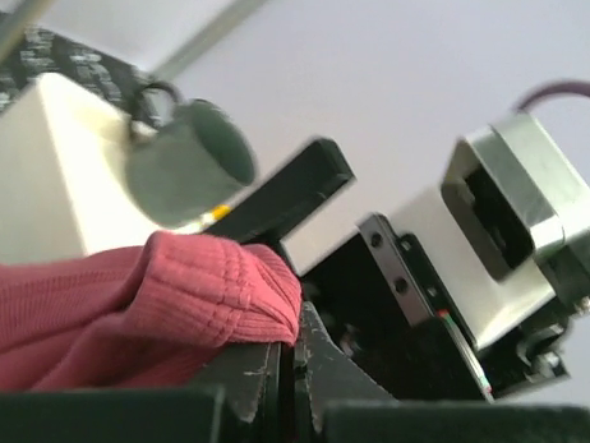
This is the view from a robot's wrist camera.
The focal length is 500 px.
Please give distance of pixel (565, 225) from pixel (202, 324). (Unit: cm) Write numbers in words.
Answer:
eleven centimetres
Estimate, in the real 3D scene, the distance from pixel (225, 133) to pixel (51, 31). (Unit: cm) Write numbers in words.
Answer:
sixty-one centimetres
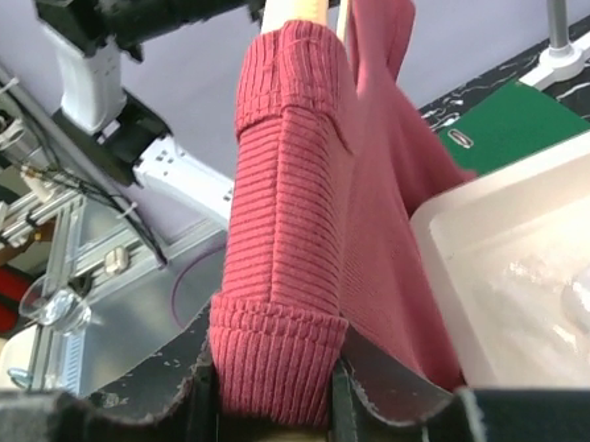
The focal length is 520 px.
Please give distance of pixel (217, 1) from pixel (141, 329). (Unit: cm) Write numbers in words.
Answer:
fifty-eight centimetres
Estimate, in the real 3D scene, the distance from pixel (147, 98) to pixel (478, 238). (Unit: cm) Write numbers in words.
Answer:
sixty-two centimetres
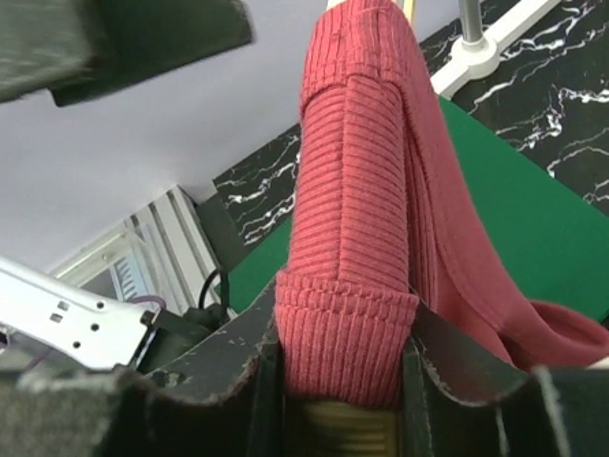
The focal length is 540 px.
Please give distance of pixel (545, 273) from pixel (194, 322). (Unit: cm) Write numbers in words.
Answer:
thirty-two centimetres
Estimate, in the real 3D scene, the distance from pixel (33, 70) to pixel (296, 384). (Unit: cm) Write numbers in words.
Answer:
seven centimetres
